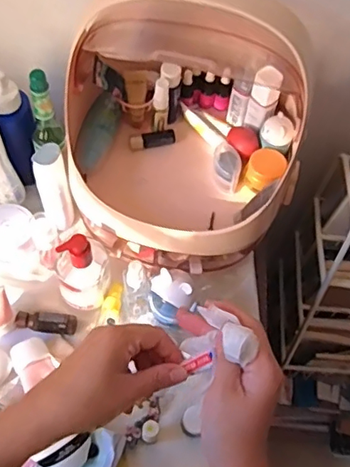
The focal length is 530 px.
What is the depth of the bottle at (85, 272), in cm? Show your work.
Edge pixels: (80, 233), (80, 310)
True size ≈ 10.1 cm
Size in pixels = 310 - 233 = 77 px
Distance = focal length · true size / size in pixels = 530 · 10.1 / 77 = 69.5 cm
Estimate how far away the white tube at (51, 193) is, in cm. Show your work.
Edge pixels: (44, 144), (63, 232)
True size ≈ 12.6 cm
Size in pixels = √((63 - 44)² + (232 - 144)²) = 90 px
Distance = focal length · true size / size in pixels = 530 · 12.6 / 90 = 74.2 cm
